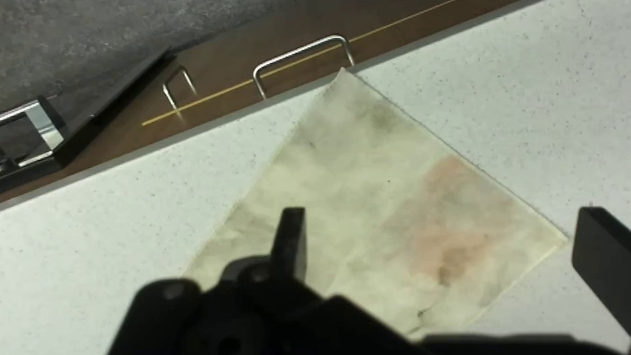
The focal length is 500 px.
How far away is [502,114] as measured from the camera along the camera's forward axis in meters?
0.433

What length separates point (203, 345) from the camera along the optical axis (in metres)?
0.114

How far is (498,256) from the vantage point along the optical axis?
1.647ft

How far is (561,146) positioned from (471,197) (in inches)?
3.71

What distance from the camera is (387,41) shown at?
50.7 centimetres

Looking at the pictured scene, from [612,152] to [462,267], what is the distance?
0.179 m

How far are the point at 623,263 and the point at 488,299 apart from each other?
16.76 inches

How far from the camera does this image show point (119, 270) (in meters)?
0.506

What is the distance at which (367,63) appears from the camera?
0.425 m

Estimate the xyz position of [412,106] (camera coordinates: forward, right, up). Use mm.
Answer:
(431, 85, 63)

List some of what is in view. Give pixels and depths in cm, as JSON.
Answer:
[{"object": "cloth", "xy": [373, 166], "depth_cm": 45.5}]

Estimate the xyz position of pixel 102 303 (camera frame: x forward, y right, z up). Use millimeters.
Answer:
(523, -216, -128)

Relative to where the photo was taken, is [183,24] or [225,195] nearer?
[225,195]

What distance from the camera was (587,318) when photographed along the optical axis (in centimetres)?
54.5

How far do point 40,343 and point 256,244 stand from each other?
0.853 ft

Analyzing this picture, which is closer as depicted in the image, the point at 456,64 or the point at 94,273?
the point at 456,64

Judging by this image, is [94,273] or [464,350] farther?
[94,273]

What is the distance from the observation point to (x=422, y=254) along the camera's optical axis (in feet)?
1.638
